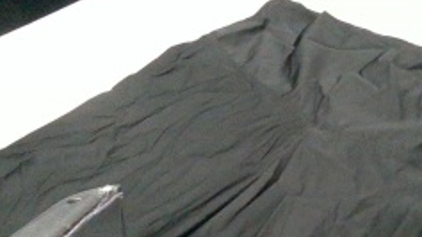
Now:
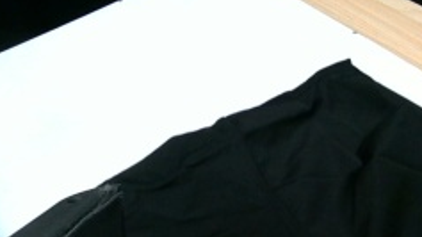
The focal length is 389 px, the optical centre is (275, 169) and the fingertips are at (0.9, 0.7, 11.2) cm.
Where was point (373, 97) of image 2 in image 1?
[303, 13]
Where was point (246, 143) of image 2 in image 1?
[218, 44]
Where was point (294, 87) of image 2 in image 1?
[251, 17]
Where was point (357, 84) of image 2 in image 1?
[290, 6]
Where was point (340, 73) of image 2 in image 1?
[280, 2]
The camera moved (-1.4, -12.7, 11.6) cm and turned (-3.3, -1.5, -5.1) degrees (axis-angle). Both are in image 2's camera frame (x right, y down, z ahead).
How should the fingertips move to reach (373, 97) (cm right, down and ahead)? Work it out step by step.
In image 1: (303, 13)
Lens distortion: small
Without the rotation = (303, 13) rotated by (3.3, 1.5, 5.1) degrees = (329, -10)
Parallax in y = -10 - 97 = -107 px
Pixels from centre = -10 - 169 = -179 px
Depth = (focal length × move down - pixels from centre × move ahead) / parallax = (389 × (-12.7) - (-179) × 11.6) / (-107) = (-4940.3 - (-2076.4)) / (-107) = -2863.9 / (-107) = 26.8 cm
Right of the camera = (x - centre x) × depth / focal length = (373 - 275) × 26.8 / 389 = 6.8 cm
Down from the camera = (y - centre y) × depth / focal length = (97 - 169) × 26.8 / 389 = -5.0 cm
From the fingertips = (right, down, depth) - fingertips = (6.8, -5.0, 26.8) - (0.9, 0.7, 11.2) = (5.9, -5.7, 15.6) cm
Would the fingertips close on that exact spot? no
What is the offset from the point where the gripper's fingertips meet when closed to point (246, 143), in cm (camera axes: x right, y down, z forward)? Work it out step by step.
In image 1: (218, 44)
Lens distortion: small
Without the rotation = (218, 44) rotated by (3.3, 1.5, 5.1) degrees = (240, 15)
Parallax in y = 15 - 143 = -128 px
Pixels from centre = 15 - 169 = -154 px
Depth = (focal length × move down - pixels from centre × move ahead) / parallax = (389 × (-12.7) - (-154) × 11.6) / (-128) = (-4940.3 - (-1786.4)) / (-128) = -3153.9 / (-128) = 24.6 cm
Right of the camera = (x - centre x) × depth / focal length = (246 - 275) × 24.6 / 389 = -1.8 cm
Down from the camera = (y - centre y) × depth / focal length = (143 - 169) × 24.6 / 389 = -1.6 cm
From the fingertips = (right, down, depth) - fingertips = (-1.8, -1.6, 24.6) - (0.9, 0.7, 11.2) = (-2.7, -2.3, 13.4) cm
Would the fingertips close on that exact spot? no
